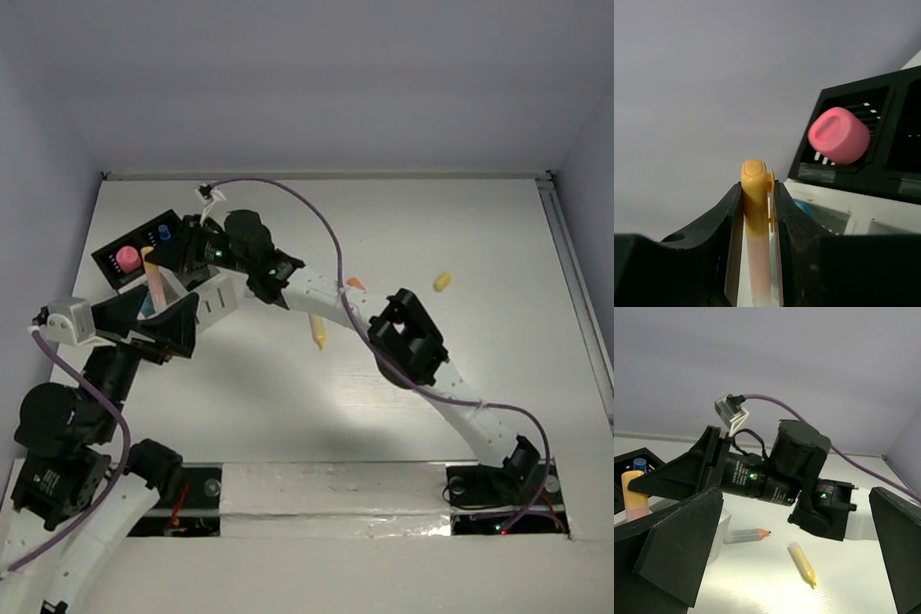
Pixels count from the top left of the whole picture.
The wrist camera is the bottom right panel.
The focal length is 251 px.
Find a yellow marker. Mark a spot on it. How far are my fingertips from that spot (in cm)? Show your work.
Where the fingertips would meet: at (795, 491), depth ≈ 14.9 cm
Yellow marker: at (803, 564), depth ≈ 52.8 cm
Forward = object depth − fingertip depth = 52.8 − 14.9 = 37.9 cm
Right of the fingertips ≈ 0.3 cm
Down from the fingertips ≈ 19.6 cm
Distance = √(forward² + right² + down²) = √(37.9² + 0.3² + 19.6²) = 42.7 cm
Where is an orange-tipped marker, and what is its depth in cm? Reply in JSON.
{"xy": [747, 535], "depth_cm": 53.5}
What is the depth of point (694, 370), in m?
0.644
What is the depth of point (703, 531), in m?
0.126
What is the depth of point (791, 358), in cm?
71.5
